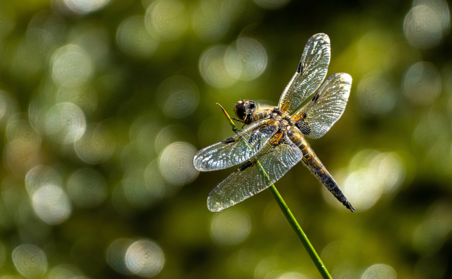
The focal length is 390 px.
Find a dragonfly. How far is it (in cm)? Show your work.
Location: (280, 132)
Opposite edges: (209, 209), (335, 73)
Size in pixels = √((335 − 209)² + (209 − 73)²) = 185 px
Actual size ≈ 5.2 cm
Depth = focal length × actual size / size in pixels = 390 × 5.2 / 185 = 11.0 cm
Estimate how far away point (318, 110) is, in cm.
11.7
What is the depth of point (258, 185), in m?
0.10
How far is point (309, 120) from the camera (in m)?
0.12
